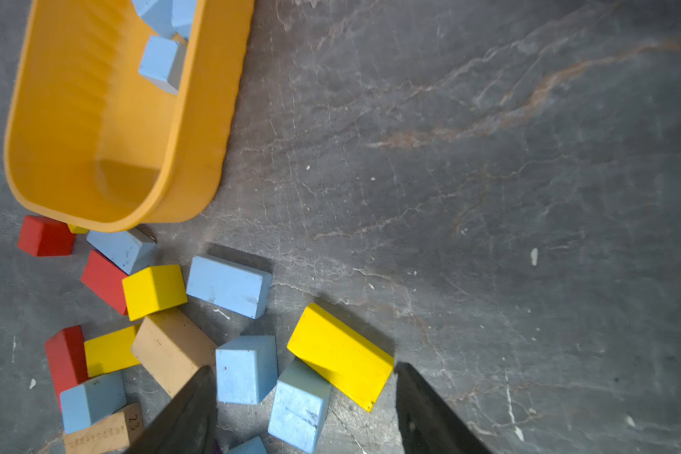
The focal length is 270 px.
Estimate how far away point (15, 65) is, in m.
0.326
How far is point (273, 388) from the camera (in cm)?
19.1
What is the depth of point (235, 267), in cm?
19.2
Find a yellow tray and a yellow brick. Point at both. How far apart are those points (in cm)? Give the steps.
Yellow tray: pixel (198, 127), depth ≈ 17.2 cm
Yellow brick: pixel (338, 355), depth ≈ 16.6 cm
Offset in the image plane ≈ 15.8 cm
Depth offset = 17.2 − 16.6 = 0.6 cm
Distance = √(offset in the image plane² + depth offset²) = √(15.8² + 0.6²) = 15.8 cm
